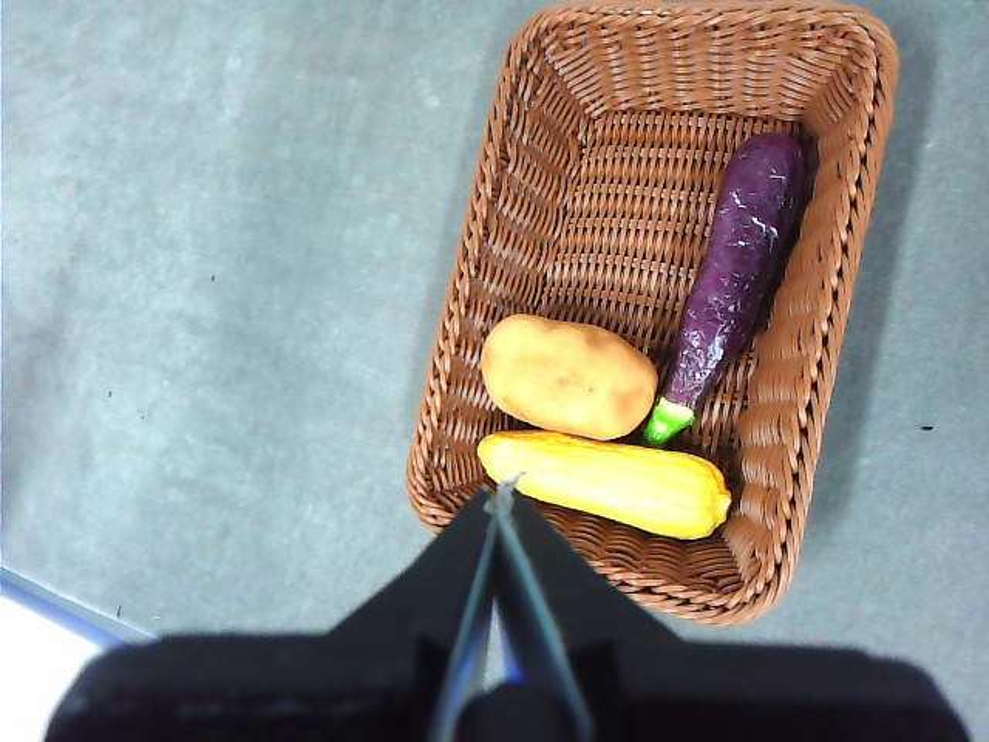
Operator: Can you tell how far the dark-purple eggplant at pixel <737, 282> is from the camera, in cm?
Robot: 34.0 cm.
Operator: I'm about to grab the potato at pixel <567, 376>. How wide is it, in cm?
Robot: 5.6 cm.
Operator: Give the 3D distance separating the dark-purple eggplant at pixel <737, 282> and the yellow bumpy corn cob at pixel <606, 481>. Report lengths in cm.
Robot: 11.7 cm.
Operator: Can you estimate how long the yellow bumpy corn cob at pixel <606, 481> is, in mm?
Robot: 130 mm.
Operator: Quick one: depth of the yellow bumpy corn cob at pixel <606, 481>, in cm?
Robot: 34.5 cm.
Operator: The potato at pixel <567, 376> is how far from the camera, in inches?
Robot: 13.3 in.
